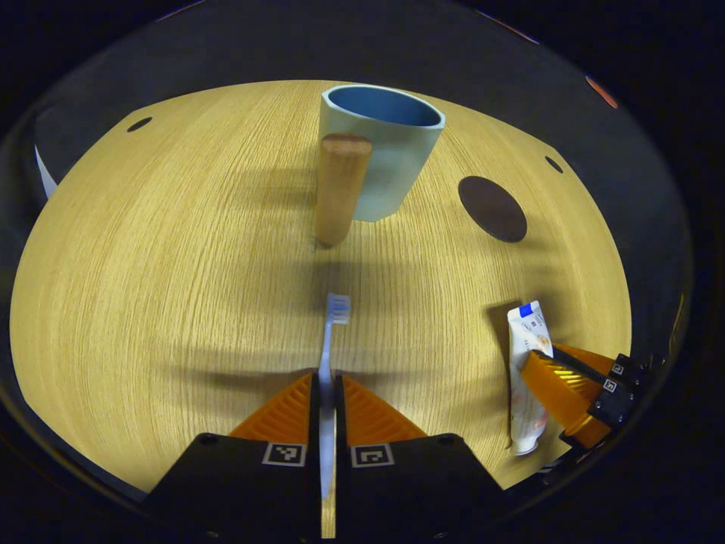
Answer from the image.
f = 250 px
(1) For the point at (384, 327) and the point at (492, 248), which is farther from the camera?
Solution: The point at (492, 248).
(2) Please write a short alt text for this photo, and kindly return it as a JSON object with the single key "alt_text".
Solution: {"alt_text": "A gripper with orange fingers holds a toothbrush above a wooden table, with a pale blue cup and a white tube nearby."}
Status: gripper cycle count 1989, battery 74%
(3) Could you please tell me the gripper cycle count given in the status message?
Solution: 1989 cycles
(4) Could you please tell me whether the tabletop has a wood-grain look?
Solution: Yes, the tabletop has a light wood-grain look.
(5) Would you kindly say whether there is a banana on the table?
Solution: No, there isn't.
